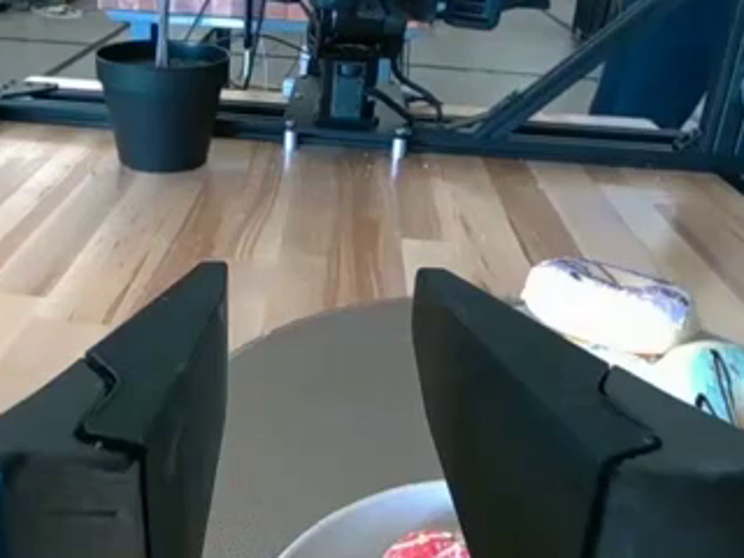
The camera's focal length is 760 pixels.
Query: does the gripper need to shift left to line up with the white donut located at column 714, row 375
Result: no
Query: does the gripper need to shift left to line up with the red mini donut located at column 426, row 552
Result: no
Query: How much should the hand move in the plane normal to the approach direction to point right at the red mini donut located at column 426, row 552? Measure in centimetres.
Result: right by 5 cm, then down by 16 cm
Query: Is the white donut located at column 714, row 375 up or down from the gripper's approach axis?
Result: down
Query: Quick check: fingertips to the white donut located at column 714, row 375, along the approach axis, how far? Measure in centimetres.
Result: roughly 17 cm
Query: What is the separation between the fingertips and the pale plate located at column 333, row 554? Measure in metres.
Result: roughly 0.20 m
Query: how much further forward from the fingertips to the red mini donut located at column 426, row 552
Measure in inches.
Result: roughly 4 in
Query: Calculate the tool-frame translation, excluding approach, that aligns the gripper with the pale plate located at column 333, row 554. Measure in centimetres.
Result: right by 1 cm, then down by 16 cm
